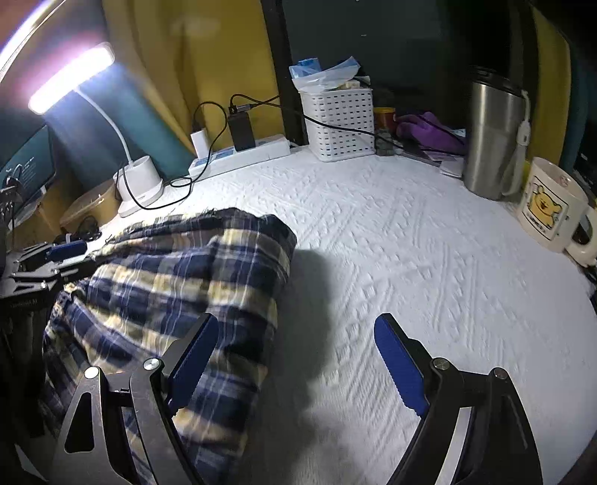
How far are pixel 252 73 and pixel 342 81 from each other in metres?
0.16

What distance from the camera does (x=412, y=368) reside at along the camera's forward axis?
71 mm

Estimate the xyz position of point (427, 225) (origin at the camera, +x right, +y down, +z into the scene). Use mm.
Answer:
(133, -32, 204)

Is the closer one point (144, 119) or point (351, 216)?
point (351, 216)

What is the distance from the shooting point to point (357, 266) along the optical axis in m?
0.19

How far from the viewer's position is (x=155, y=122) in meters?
0.29

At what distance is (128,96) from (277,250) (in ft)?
1.17

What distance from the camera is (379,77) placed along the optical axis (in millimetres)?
309

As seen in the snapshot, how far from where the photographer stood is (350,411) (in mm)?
113

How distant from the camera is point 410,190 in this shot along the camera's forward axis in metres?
0.25

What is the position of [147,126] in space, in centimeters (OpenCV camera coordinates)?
(-24.9, -22.3, 28.9)

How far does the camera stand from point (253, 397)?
0.11m

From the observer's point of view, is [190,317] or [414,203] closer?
[190,317]

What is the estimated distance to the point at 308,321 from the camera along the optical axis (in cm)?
16.1

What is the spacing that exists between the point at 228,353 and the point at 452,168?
1.125 feet

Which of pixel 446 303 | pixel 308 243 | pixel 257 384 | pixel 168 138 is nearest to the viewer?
pixel 257 384

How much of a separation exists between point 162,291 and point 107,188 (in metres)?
0.37
